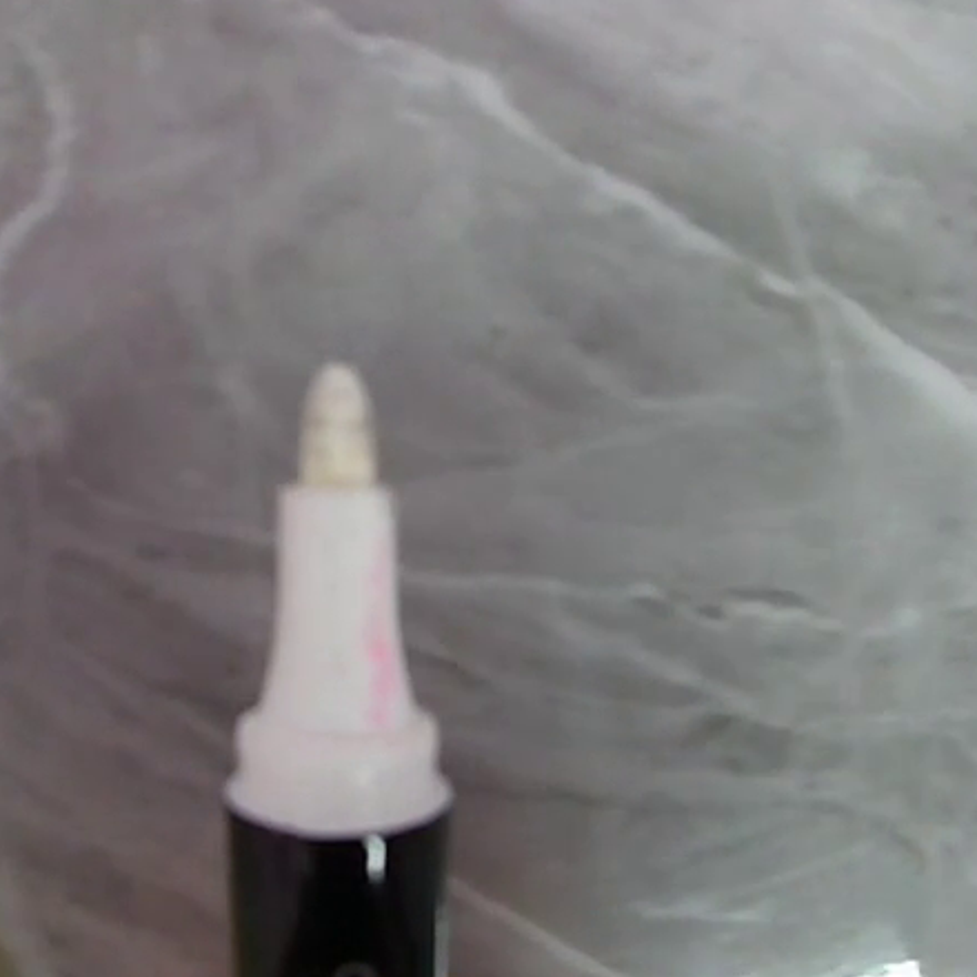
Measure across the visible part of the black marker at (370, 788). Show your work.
Physical size ≈ 1.3 cm
Edges: (229, 788), (447, 788)
Size in the image = 447 − 229 = 218 px
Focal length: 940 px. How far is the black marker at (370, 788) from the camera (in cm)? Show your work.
Distance = focal length × physical size / size in the image = 940 × 1.3 / 218 = 5.6 cm
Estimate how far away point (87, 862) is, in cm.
9.2
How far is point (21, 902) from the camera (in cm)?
9.3
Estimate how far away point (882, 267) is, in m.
0.088
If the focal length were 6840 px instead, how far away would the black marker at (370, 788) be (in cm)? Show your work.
Distance = focal length × physical size / size in the image = 6840 × 1.3 / 218 = 40.8 cm
